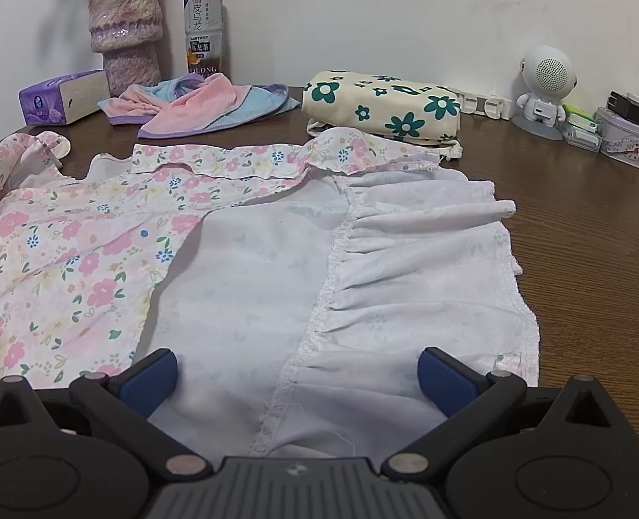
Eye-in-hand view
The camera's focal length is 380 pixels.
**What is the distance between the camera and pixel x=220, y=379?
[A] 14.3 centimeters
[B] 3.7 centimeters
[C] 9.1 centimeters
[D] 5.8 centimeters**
[A] 14.3 centimeters

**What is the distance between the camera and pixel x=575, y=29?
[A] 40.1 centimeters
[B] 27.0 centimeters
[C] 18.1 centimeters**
[A] 40.1 centimeters

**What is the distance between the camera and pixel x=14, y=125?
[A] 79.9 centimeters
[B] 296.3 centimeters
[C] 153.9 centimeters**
[A] 79.9 centimeters

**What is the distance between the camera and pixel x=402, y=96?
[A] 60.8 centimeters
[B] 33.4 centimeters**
[B] 33.4 centimeters

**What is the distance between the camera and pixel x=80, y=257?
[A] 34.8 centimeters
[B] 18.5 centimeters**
[B] 18.5 centimeters

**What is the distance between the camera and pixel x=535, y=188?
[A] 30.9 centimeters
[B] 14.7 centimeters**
[A] 30.9 centimeters

